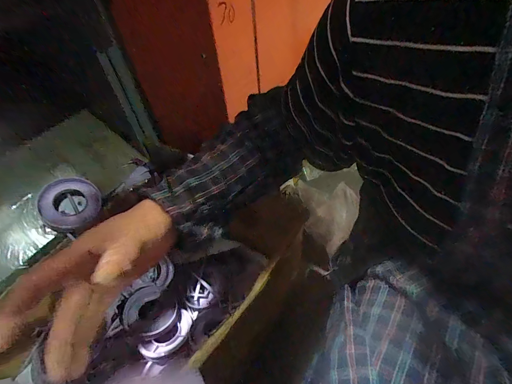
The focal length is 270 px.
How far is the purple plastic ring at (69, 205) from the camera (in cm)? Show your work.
Endpoints: (36, 203), (102, 203)
True span ≈ 15.5 cm
Span in the image = 102 − 36 = 66 px
Depth = focal length × true span / span in the image = 270 × 15.5 / 66 = 63.4 cm
